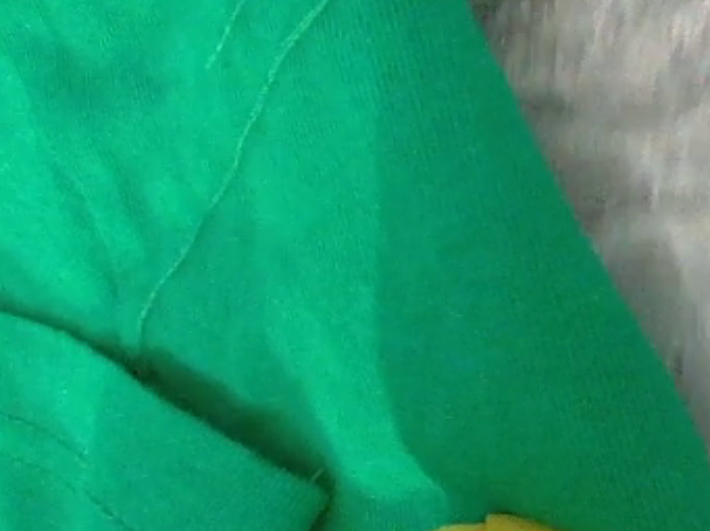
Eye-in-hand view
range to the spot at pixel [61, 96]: 0.14m
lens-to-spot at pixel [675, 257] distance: 0.08m
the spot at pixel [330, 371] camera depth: 0.11m
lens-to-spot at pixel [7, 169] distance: 0.16m
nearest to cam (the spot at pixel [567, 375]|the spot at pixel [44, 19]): the spot at pixel [567, 375]
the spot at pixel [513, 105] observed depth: 0.09m
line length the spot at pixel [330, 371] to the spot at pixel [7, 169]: 0.08m
